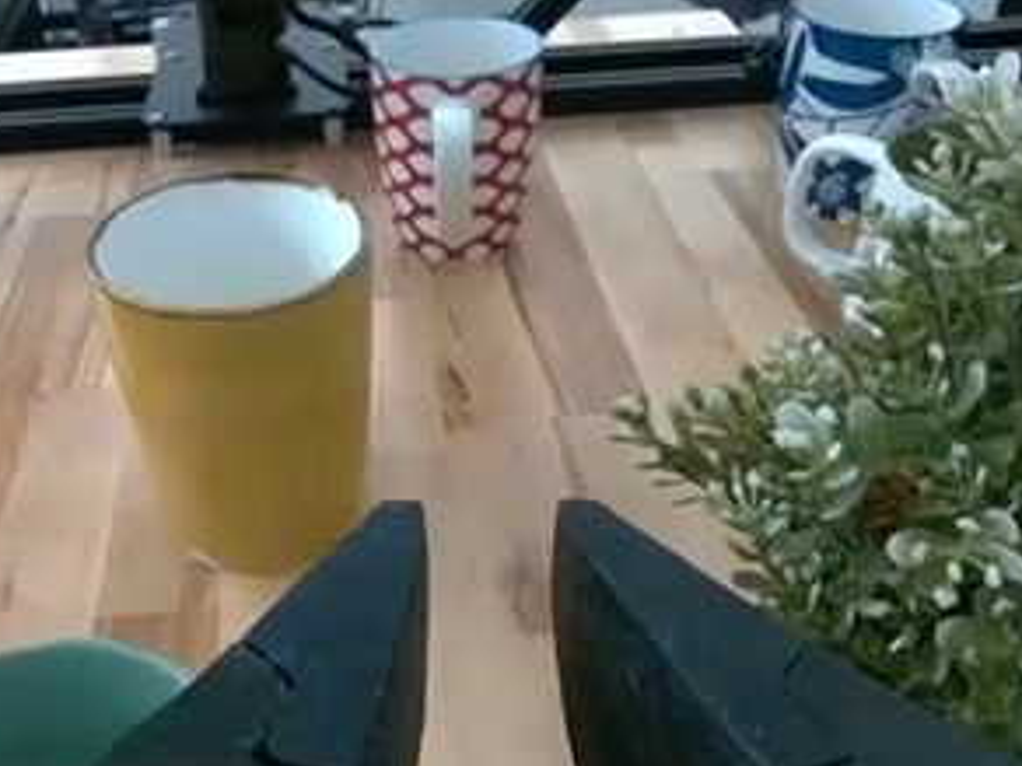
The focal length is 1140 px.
To grasp the yellow-patterned mug at x=225, y=253, what opening width is needed? Answer: 83mm
What depth would a depth sensor at the camera report for the teal mug at x=15, y=725? Answer: 258mm
What is the maximum extent of the yellow-patterned mug at x=225, y=253? Answer: 140mm
